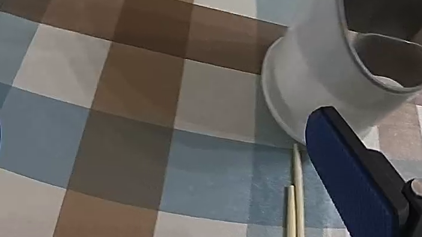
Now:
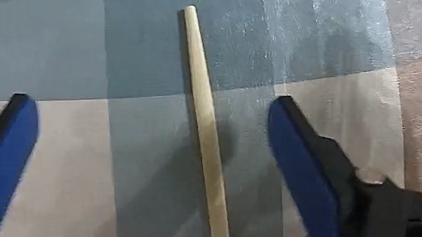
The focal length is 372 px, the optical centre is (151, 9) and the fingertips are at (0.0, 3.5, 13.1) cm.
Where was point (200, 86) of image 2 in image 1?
[291, 225]
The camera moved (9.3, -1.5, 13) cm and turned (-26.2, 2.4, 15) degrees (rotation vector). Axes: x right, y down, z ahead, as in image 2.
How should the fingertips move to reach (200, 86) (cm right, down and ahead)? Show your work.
Match in image 1: (291, 225)
Lens distortion: too large to triangulate
Depth ≈ 13.1 cm
Right of the camera = (x − centre x) × depth / focal length = (200 − 151) × 13.1 / 372 = 1.7 cm
Down from the camera = (y − centre y) × depth / focal length = (86 − 9) × 13.1 / 372 = 2.7 cm
From the fingertips = (right, down, depth) − fingertips = (1.7, 2.7, 13.1) − (0.0, 3.5, 13.1) = (1.7, -0.8, 0.0) cm
Would closing now pinch that exact spot? yes
